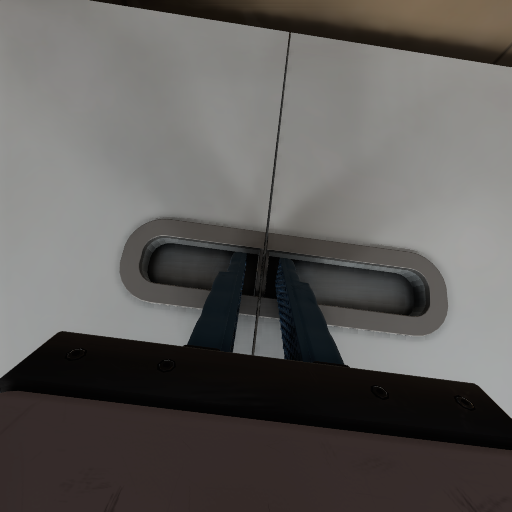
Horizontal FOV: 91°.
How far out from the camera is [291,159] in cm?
23.1

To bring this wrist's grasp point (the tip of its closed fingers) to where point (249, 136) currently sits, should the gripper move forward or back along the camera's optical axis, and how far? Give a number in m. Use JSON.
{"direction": "forward", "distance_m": 0.027}

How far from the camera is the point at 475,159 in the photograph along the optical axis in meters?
0.24

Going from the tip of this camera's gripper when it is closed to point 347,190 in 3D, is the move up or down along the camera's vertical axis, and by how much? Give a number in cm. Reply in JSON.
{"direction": "up", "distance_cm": 6.9}

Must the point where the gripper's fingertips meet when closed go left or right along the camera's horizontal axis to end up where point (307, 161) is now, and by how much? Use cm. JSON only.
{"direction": "right", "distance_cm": 4.3}

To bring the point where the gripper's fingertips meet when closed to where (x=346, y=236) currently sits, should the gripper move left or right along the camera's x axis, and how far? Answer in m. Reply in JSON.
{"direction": "right", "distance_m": 0.072}

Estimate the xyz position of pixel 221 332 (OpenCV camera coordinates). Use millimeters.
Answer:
(-14, 31, 101)

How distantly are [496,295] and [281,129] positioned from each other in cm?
23.4

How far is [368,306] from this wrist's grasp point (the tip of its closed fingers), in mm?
98

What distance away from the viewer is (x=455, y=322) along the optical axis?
0.653 feet

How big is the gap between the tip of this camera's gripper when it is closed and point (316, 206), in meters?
0.07

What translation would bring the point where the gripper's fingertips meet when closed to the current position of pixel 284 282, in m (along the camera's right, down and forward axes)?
(0.014, 0.006, -0.047)

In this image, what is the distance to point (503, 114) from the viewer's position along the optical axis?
263mm

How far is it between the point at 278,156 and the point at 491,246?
203mm

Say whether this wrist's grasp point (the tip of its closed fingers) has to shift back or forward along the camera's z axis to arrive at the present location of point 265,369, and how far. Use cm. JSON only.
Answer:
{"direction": "back", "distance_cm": 13.7}

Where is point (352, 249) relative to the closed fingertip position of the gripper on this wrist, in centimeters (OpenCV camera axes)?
(7.5, -1.6, 0.0)

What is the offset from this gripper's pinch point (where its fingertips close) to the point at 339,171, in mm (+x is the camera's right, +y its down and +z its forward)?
(72, -88, 23)

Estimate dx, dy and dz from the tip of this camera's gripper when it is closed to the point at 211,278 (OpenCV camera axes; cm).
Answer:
(-4.2, 0.9, 0.7)

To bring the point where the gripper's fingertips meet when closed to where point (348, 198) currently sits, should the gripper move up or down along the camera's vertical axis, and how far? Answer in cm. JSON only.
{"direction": "up", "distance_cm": 6.1}

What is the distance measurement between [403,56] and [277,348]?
33.6 cm
